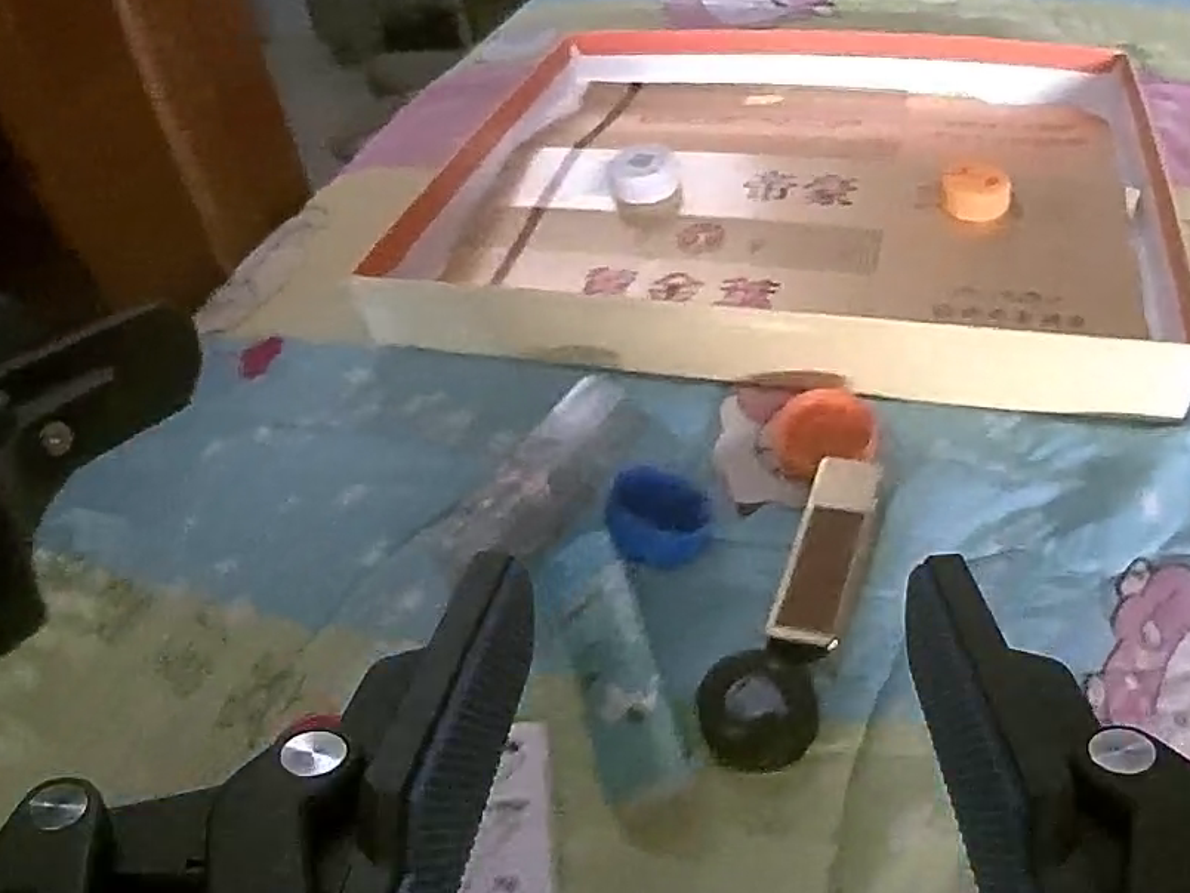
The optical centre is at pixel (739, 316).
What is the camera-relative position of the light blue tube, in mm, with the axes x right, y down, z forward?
(-27, 83, 216)
